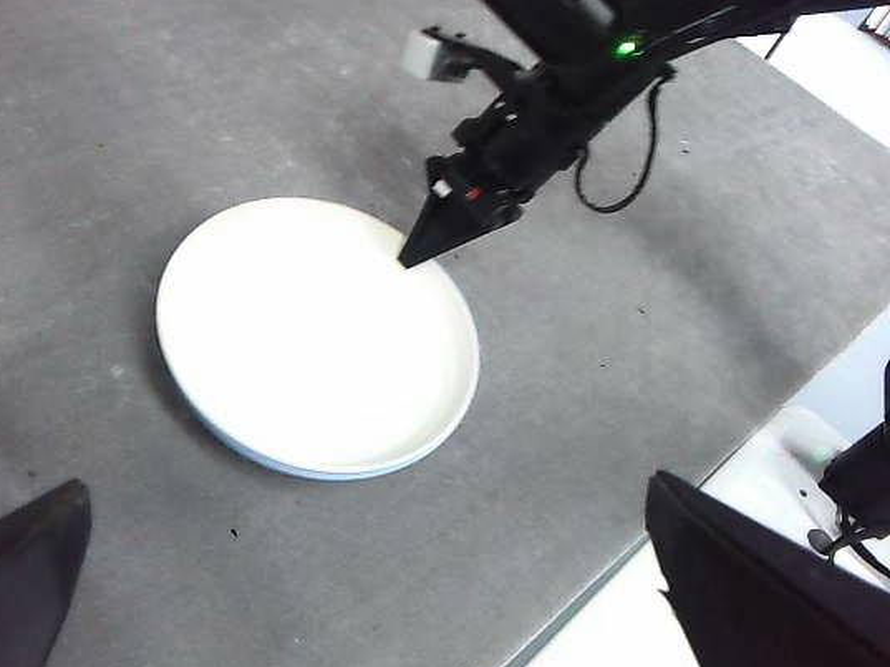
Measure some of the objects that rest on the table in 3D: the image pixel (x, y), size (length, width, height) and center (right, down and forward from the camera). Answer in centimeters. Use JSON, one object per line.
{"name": "white plate", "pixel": [294, 329], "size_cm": [21.3, 20.7, 4.7], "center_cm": [-8.3, 0.2, 51.6]}

